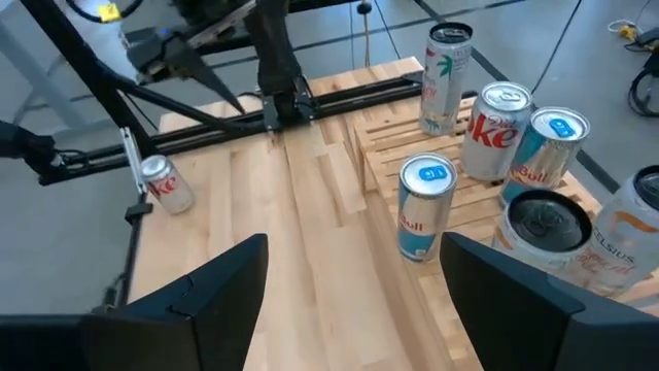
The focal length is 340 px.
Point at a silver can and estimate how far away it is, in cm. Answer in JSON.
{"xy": [449, 39], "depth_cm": 42.0}
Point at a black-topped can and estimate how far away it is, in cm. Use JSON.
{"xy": [543, 231], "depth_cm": 23.8}
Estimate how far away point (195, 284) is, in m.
0.069
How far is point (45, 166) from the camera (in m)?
0.796
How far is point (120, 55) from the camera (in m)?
2.537
